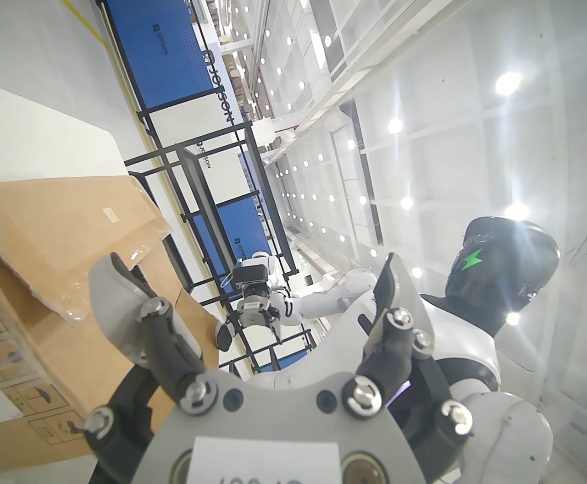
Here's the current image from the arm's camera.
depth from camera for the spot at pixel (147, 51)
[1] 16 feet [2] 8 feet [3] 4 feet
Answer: 2
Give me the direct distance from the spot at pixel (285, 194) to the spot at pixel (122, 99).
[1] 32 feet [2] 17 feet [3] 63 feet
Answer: 2
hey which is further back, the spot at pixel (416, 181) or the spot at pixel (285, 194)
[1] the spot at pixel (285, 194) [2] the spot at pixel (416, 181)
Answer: 1
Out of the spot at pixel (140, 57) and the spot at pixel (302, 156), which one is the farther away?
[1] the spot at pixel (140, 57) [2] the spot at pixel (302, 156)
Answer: 2
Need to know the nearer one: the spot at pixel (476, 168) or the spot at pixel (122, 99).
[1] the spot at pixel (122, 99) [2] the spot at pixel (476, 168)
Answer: 1
